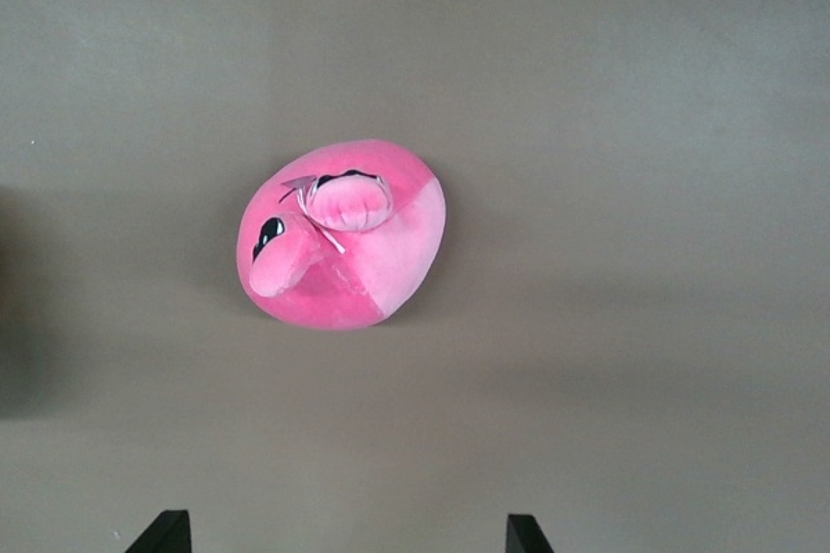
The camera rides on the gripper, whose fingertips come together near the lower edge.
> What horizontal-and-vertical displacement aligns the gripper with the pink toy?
Left 2.1 centimeters and up 10.4 centimeters
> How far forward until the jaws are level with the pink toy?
~22.9 centimeters
